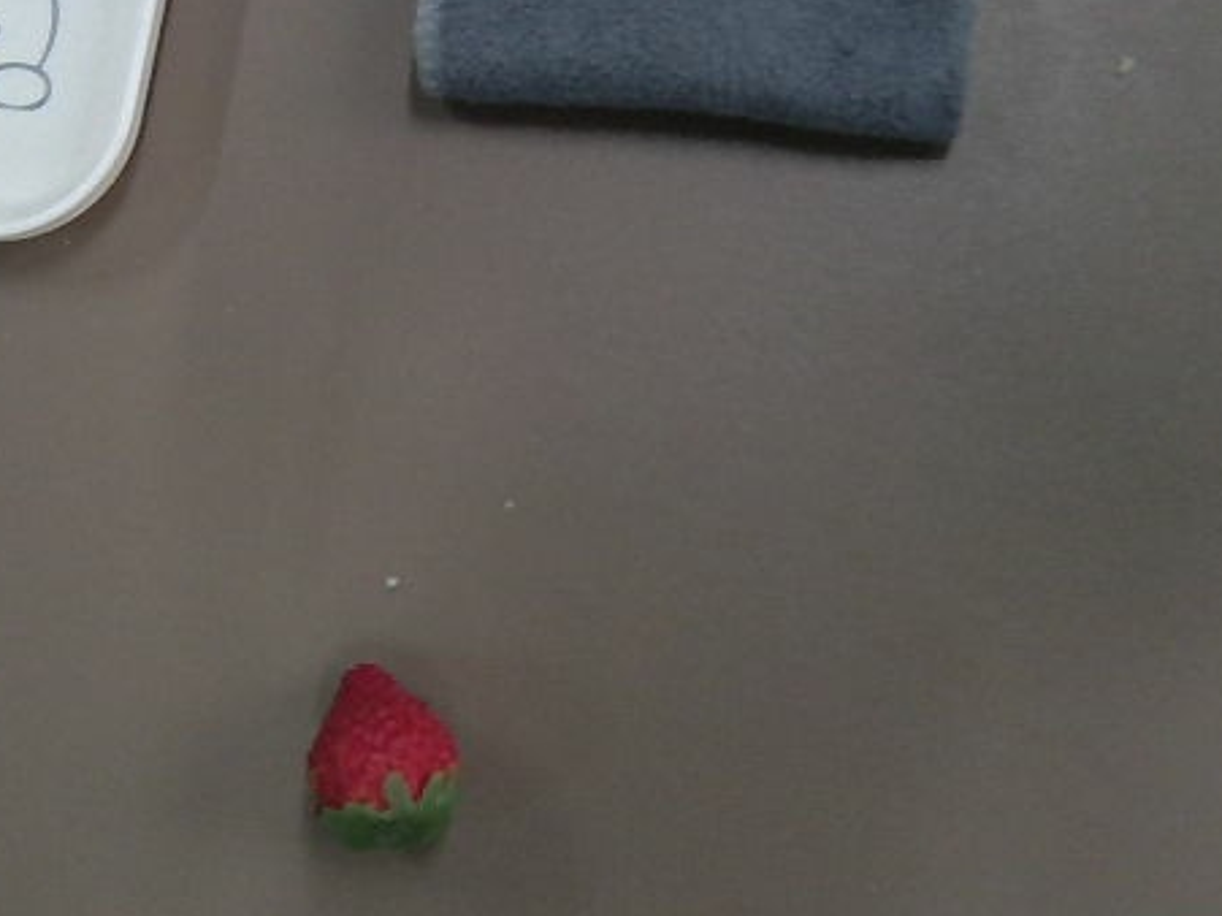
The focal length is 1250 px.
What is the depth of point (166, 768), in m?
0.283
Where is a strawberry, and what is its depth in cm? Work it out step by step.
Location: (383, 757)
Endpoints: (382, 668), (382, 846)
Size in pixels = 846 - 668 = 178 px
Real size ≈ 3.6 cm
Distance = focal length × real size / size in pixels = 1250 × 3.6 / 178 = 25.3 cm
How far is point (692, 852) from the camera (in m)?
0.262
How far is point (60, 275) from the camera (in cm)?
30.7
